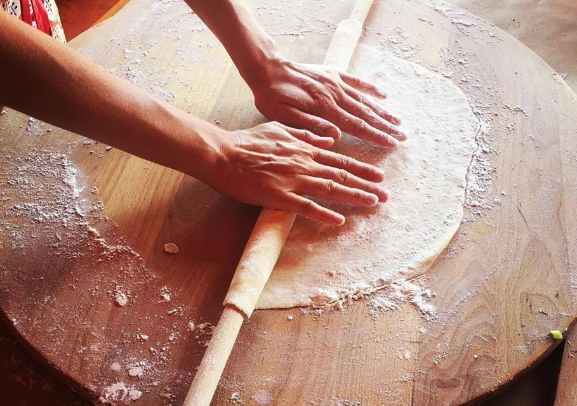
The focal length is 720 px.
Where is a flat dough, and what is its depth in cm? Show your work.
Position in the image: (409, 203)
Edges: (319, 304), (452, 84)
Size in the image = √((452 - 319)² + (304 - 84)²) = 257 px
Real size ≈ 26.0 cm
Distance = focal length × real size / size in the image = 720 × 26.0 / 257 = 72.8 cm
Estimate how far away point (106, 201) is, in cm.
73.3
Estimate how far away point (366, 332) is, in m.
0.649
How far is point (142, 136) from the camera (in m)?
0.668
